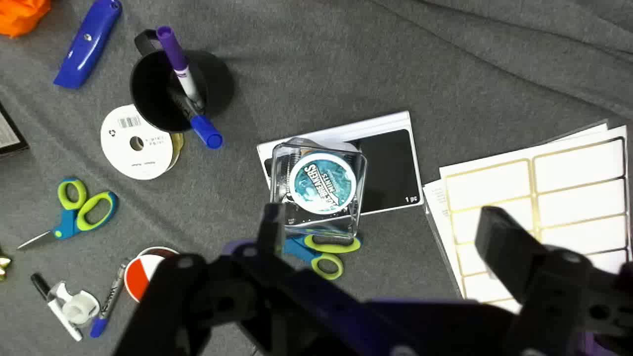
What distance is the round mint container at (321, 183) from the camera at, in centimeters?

About 40.8cm.

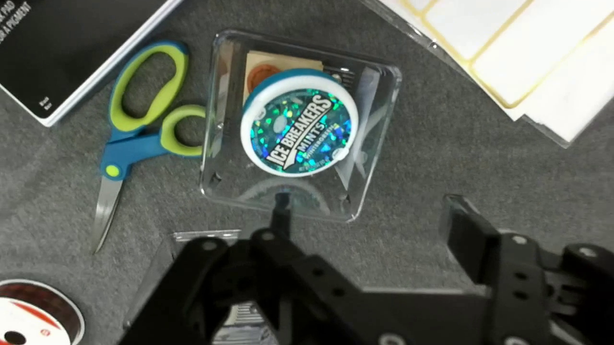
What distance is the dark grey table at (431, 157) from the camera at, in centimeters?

About 29.5cm.

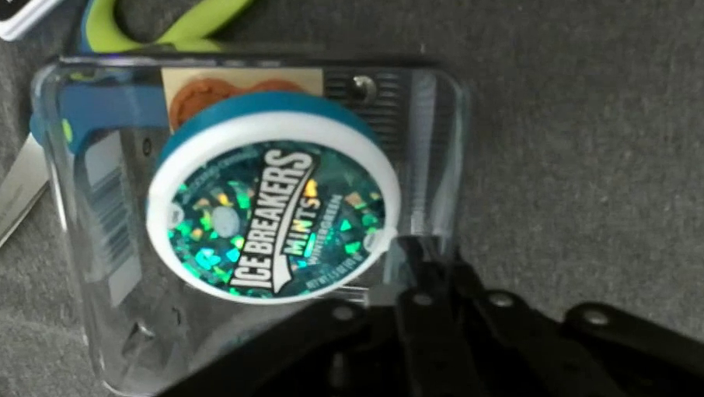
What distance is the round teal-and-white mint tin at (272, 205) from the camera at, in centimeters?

About 16.4cm.

